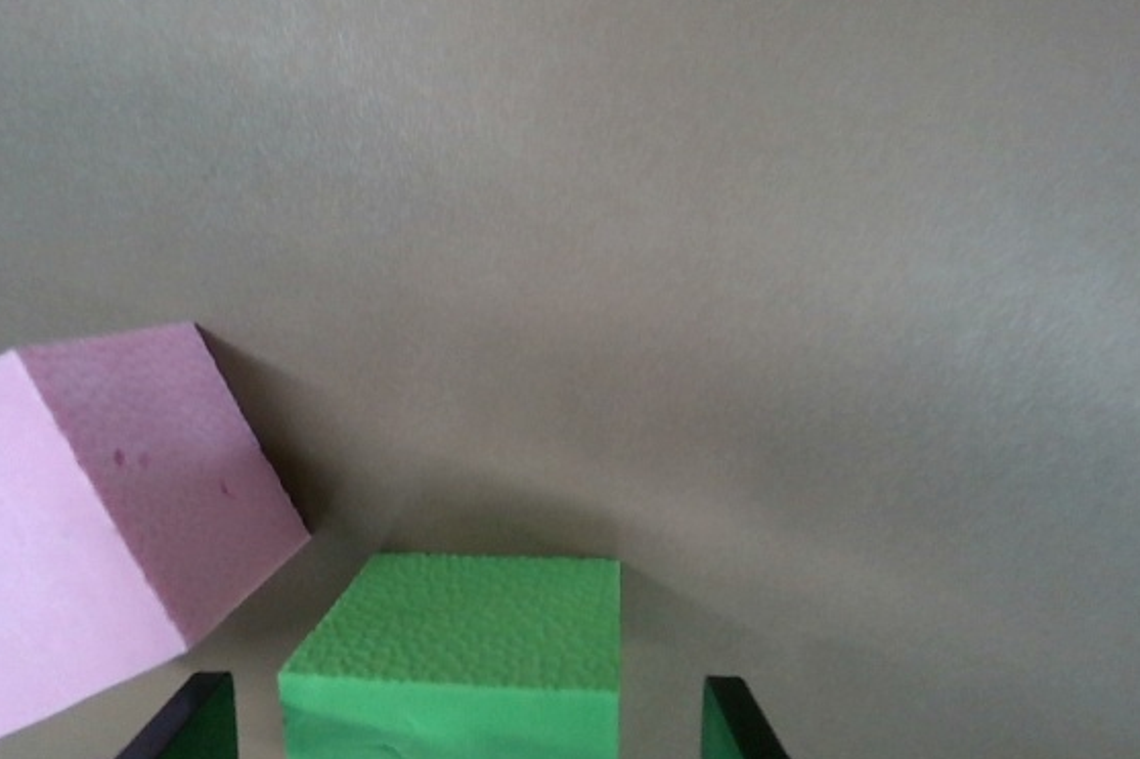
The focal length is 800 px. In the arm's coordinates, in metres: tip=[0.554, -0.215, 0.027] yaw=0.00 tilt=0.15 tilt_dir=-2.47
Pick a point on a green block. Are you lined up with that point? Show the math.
Green block: pixel (451, 729)
Where the gripper would land: (468, 719)
Gap right in the picture ~ 0.002 m
Gap up in the picture ~ 0.014 m
Picture right, in the arm's axes = (cos(yaw), sin(yaw)) = (cos(0.00), sin(0.00)) = (1.000, 0.000)
Picture up, in the arm's axes = (-sin(yaw), cos(yaw)) = (0.000, 1.000)
Move = gap right * picture right + gap up * picture up = 0.002 * (1.000, 0.000) + 0.014 * (0.000, 1.000) = (0.002, 0.014) m
New position = tip + move = (0.554, -0.215) + (0.002, 0.014) = (0.556, -0.201) m
Distance to move = sqrt(0.002**2 + 0.014**2) = 0.014 m
Lined up (within 0.02 m)? 0.014 < 0.02, so yes
